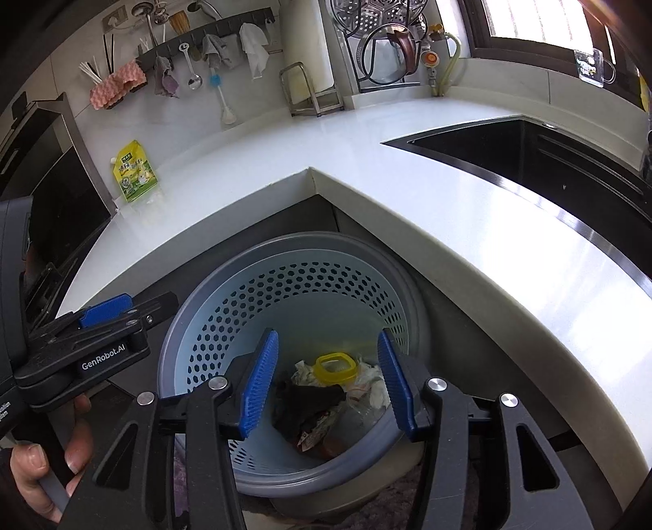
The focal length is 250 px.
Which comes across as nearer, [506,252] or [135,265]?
[506,252]

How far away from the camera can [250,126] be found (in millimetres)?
674

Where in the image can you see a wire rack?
(383,45)

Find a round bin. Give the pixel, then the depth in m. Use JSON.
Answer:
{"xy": [285, 285], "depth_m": 0.335}

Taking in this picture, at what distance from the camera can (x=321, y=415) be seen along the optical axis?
334 mm

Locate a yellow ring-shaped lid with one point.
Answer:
(334, 367)

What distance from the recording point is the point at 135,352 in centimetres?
10.2

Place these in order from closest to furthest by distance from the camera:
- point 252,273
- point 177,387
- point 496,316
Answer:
point 496,316 < point 177,387 < point 252,273

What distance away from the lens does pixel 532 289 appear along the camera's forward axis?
0.09 metres

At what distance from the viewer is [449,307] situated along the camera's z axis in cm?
16.6

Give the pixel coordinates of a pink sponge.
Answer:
(116, 84)

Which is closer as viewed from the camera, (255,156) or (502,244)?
(502,244)

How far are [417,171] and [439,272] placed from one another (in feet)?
0.35

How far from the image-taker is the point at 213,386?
73 mm

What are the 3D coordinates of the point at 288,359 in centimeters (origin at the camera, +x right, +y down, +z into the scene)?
(-6.6, 13.8, 40.9)

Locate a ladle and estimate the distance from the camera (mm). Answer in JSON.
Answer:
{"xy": [195, 83], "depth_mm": 487}

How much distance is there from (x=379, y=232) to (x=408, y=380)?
0.14m

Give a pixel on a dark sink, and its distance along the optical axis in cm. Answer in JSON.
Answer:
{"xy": [509, 151], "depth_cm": 35.3}

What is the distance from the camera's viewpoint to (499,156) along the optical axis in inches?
13.63

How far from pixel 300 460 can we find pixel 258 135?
71.4 cm

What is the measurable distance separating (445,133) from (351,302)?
0.27 meters

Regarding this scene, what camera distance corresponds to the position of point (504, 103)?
0.40m

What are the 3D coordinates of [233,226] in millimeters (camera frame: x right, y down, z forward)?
(-107, -60, 269)
